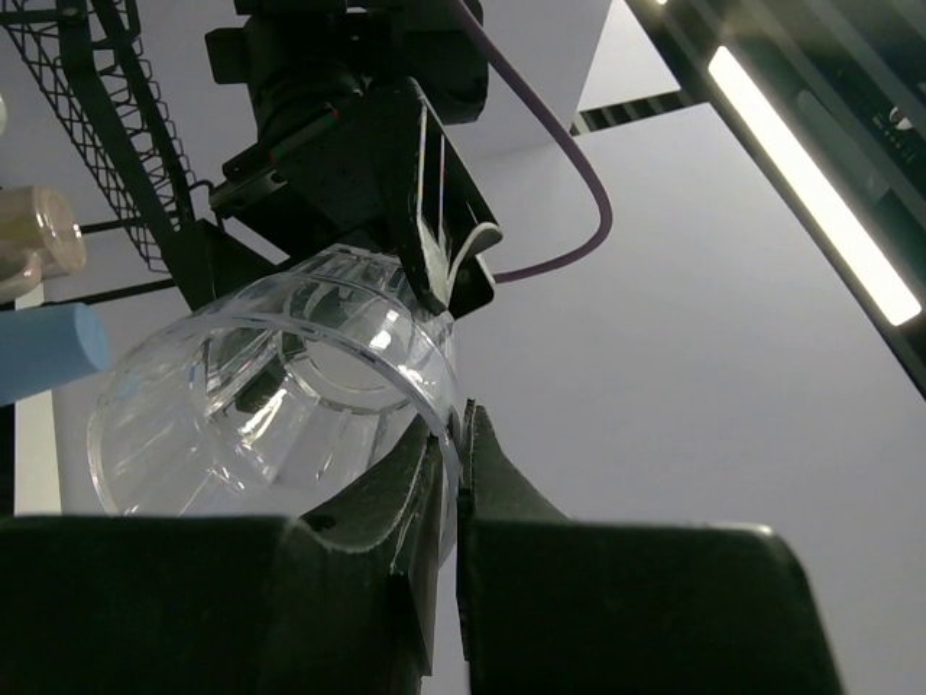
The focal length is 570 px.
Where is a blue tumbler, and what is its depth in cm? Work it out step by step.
Position in the image: (49, 352)
Endpoints: (46, 307), (55, 386)
Size in pixels = sqrt((55 - 46)^2 + (386 - 307)^2) = 80 px
Physical size ≈ 6.5 cm
Depth = focal length * physical size / size in pixels = 570 * 6.5 / 80 = 46.3 cm
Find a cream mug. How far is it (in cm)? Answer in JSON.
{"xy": [36, 232], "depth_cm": 49.1}
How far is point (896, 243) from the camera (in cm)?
194.2
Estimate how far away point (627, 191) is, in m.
1.007
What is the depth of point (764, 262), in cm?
97.9
